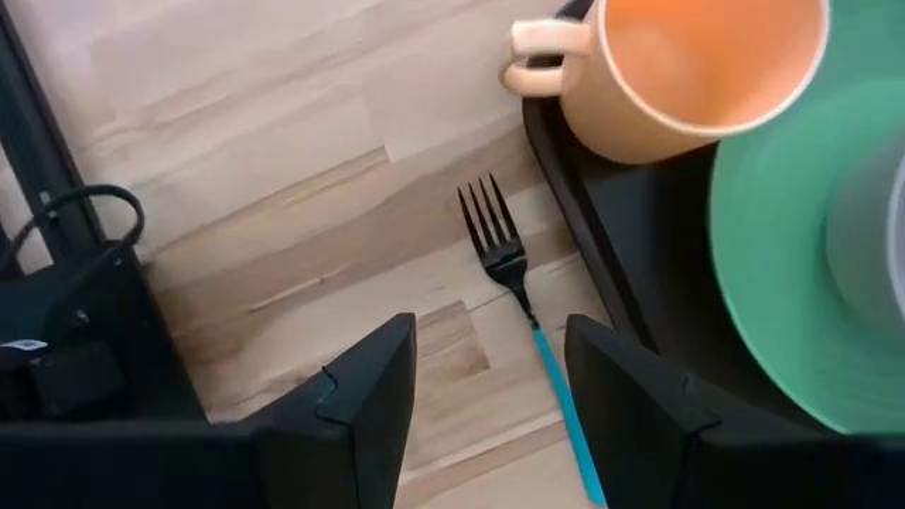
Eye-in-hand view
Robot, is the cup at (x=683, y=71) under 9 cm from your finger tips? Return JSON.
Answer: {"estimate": false}
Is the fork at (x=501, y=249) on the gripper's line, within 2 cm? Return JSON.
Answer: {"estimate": false}
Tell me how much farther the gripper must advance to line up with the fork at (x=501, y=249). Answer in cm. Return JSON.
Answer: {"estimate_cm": 15.4}
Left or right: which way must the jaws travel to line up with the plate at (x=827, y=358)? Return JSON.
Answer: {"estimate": "right"}
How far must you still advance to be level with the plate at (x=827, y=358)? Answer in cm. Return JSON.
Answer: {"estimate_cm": 13.4}
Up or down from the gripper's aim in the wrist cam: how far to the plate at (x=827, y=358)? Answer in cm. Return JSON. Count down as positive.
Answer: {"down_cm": 9.1}
